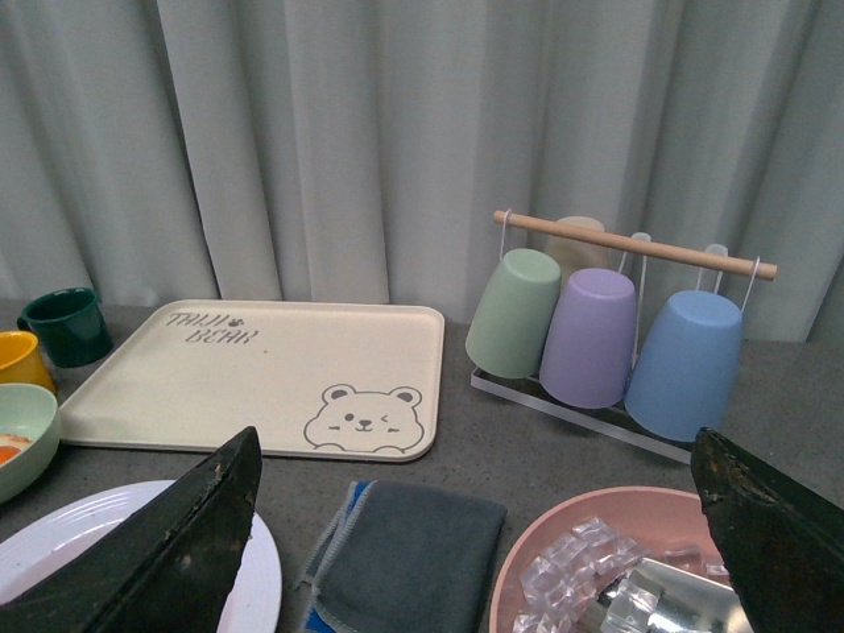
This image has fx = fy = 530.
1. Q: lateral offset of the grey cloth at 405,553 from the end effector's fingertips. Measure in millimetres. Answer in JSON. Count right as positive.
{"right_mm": -21}
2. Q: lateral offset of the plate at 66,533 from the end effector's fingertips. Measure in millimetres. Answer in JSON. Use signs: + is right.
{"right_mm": -269}
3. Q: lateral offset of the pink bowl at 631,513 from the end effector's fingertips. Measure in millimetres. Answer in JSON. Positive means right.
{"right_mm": 121}
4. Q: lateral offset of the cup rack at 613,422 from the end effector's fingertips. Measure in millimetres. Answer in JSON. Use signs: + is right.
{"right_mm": 172}
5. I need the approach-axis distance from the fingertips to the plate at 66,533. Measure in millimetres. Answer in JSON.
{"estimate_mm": 175}
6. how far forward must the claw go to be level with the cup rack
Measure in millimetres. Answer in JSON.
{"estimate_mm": 306}
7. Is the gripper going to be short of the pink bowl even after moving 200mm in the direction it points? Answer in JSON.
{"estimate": false}
